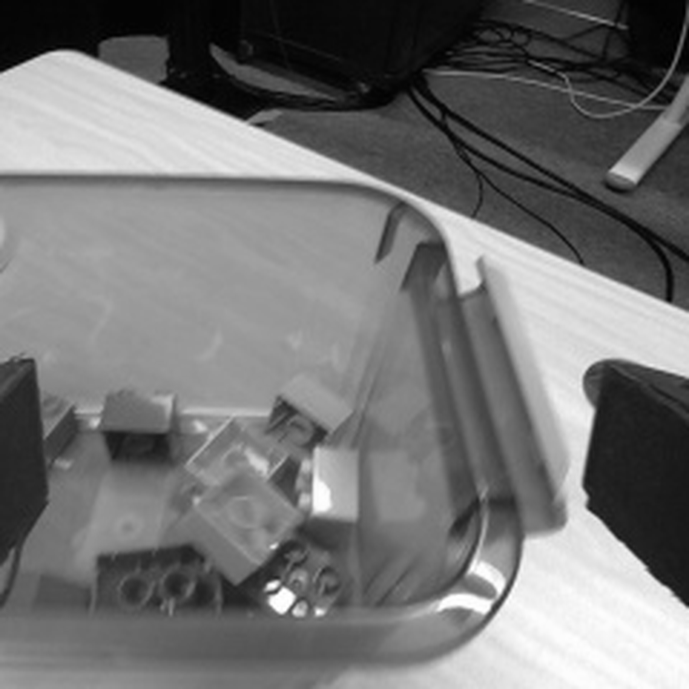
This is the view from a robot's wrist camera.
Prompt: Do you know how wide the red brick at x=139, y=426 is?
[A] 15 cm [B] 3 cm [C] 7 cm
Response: [B]

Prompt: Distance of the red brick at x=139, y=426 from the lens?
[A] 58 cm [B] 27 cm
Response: [B]

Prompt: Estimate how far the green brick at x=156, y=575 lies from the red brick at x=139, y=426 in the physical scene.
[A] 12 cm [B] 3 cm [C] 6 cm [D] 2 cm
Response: [C]

